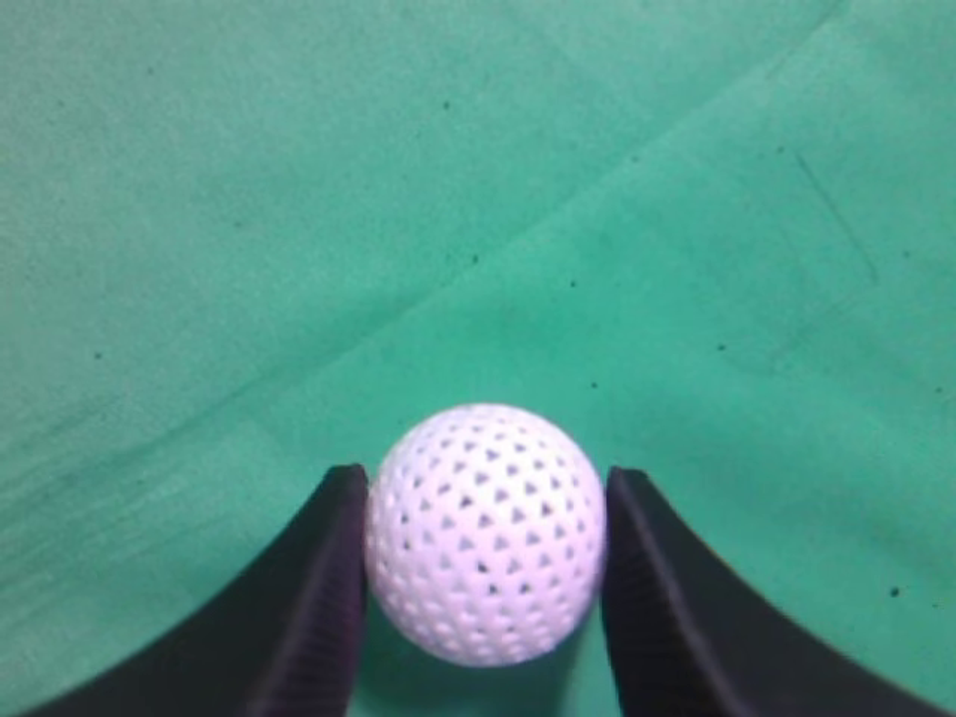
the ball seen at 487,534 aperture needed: 3.4 cm
